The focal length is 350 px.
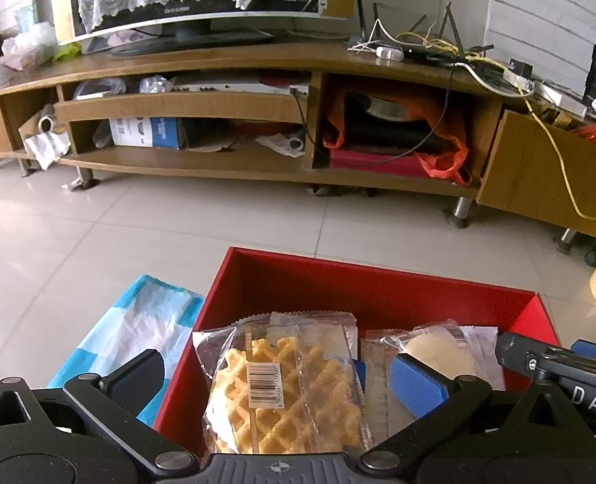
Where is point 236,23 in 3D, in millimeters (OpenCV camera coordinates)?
(-172, -654, 896)

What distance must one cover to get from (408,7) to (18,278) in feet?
4.222

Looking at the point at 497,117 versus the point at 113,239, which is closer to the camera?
the point at 497,117

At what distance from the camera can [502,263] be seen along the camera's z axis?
0.785 meters

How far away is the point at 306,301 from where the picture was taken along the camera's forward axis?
0.296m

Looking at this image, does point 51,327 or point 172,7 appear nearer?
point 51,327

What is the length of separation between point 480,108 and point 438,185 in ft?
0.768

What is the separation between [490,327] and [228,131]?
0.838 metres

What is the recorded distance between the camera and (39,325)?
22.82 inches

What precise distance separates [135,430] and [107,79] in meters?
0.945

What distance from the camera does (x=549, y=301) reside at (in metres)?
0.696

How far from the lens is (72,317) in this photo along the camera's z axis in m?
0.604

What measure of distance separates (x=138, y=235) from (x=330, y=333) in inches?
28.76

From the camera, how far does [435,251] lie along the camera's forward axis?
0.802m

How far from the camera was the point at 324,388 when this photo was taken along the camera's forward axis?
17.1cm

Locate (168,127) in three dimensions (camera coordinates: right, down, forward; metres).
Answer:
(-0.329, -0.302, 0.840)

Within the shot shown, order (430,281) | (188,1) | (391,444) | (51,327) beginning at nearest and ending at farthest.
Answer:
1. (391,444)
2. (430,281)
3. (51,327)
4. (188,1)

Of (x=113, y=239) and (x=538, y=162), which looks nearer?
(x=538, y=162)

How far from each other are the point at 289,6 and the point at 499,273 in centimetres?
82.4

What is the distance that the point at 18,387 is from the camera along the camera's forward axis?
0.223ft

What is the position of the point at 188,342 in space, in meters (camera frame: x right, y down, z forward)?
(-0.068, 0.061, 0.204)

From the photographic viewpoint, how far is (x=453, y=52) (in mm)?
725

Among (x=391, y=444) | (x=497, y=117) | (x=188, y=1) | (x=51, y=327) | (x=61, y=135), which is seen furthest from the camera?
(x=61, y=135)
